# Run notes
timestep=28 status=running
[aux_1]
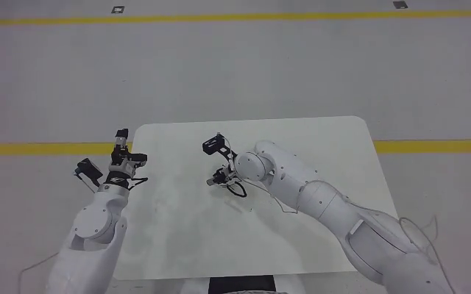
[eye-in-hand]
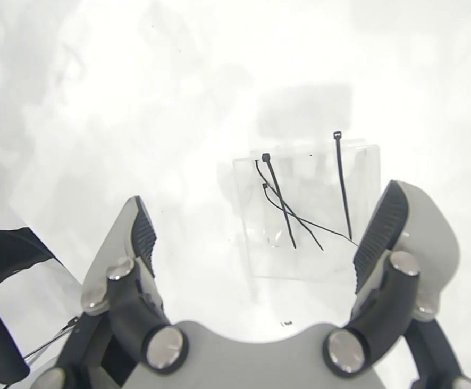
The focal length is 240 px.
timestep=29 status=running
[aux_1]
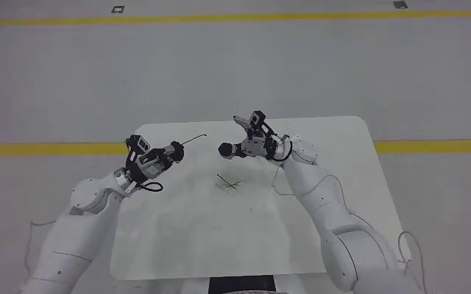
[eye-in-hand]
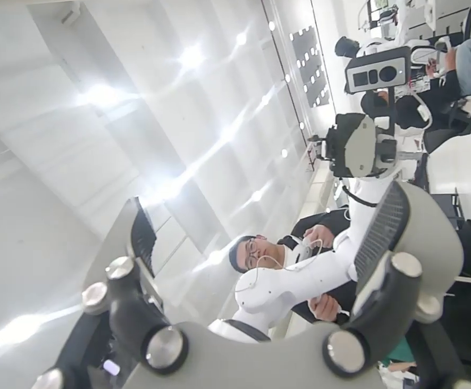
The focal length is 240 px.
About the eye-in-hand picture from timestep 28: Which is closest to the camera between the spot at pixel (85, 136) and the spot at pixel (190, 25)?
The spot at pixel (190, 25) sits closer.
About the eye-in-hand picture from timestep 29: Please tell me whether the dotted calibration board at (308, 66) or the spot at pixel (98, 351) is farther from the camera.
The dotted calibration board at (308, 66) is the more distant one.
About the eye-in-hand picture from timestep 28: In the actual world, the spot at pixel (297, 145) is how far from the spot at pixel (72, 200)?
Close to 277 mm.
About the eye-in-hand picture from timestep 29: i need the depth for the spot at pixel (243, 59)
Depth: 5151 mm.
